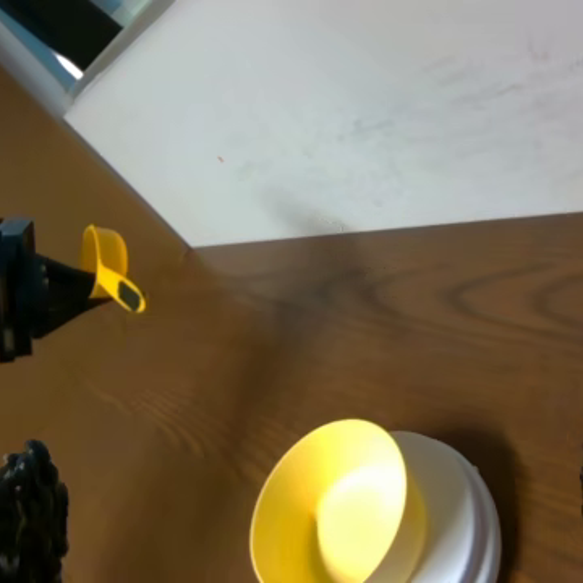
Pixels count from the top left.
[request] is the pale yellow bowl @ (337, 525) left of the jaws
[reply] no
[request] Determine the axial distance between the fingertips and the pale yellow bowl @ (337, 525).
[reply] around 19.1 centimetres
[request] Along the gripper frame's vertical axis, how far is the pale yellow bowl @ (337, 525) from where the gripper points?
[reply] down: 22.9 centimetres
